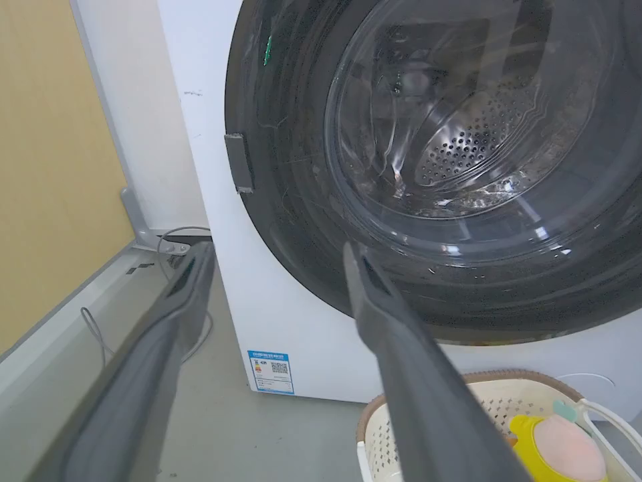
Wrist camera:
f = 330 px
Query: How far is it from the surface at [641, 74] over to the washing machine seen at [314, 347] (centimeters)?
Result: 48.1 cm
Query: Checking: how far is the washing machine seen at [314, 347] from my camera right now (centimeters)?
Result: 51.0 cm
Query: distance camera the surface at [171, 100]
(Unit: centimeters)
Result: 84.4 cm
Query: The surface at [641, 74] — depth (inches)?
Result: 11.8 in
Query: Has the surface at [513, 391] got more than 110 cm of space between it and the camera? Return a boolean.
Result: False
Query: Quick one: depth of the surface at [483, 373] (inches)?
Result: 18.9 in
